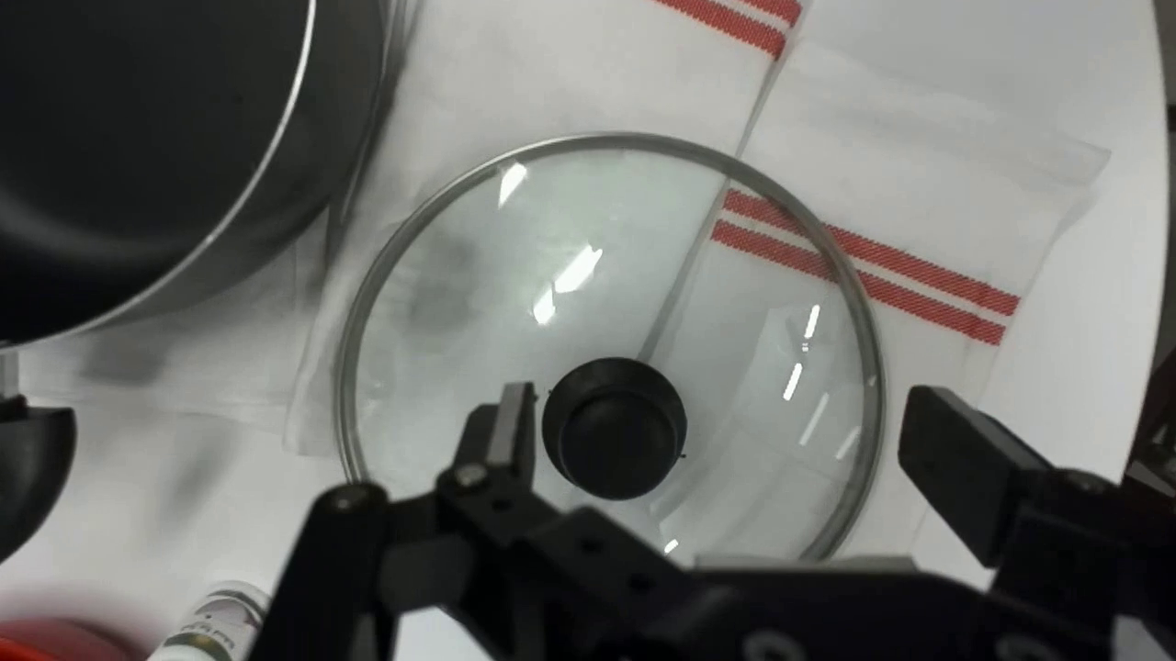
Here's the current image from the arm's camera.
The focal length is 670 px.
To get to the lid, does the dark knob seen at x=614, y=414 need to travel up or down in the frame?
up
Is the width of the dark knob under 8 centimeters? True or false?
true
